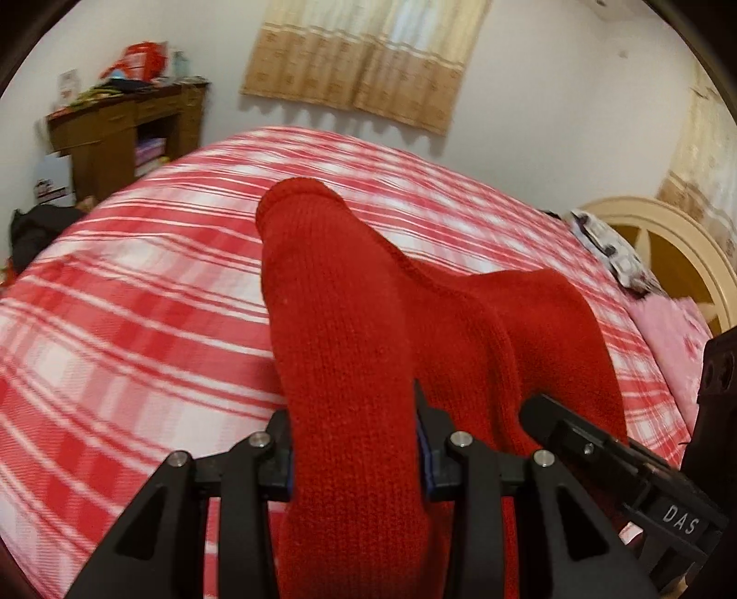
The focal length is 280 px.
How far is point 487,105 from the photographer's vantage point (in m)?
1.425

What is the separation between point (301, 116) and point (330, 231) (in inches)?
80.98

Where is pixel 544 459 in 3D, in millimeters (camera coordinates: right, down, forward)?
(54, 42, 61)

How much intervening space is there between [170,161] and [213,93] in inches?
24.68

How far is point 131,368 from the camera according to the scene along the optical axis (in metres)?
0.172

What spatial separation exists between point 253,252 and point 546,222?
122.0 centimetres

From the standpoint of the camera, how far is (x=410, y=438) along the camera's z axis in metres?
0.074

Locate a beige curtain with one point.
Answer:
(364,55)

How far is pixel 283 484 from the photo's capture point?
0.061 m

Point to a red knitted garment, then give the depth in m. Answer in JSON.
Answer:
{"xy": [350, 332], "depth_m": 0.086}

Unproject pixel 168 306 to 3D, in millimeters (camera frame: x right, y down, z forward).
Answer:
(-183, -8, 226)

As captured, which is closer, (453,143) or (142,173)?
(142,173)

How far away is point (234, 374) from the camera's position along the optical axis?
20.7 cm

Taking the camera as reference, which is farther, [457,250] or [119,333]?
[457,250]

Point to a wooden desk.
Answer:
(125, 134)

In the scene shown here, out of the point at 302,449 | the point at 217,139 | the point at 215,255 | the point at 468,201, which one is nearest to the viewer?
the point at 302,449

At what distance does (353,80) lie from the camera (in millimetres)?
1345

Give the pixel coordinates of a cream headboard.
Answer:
[673,240]

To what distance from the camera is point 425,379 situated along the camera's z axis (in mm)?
117

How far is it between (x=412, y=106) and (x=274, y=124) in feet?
3.196

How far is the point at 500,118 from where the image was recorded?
57.87 inches
